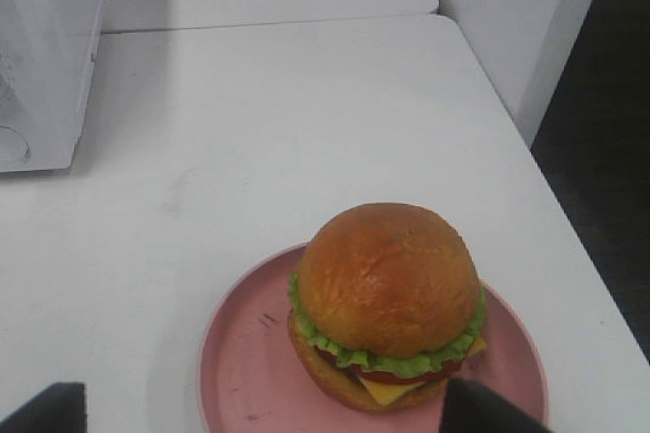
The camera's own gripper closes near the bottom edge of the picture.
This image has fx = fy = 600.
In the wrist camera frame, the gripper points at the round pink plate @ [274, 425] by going down.
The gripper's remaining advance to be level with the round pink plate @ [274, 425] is 7.9 inches.
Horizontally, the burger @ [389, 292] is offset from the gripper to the right.
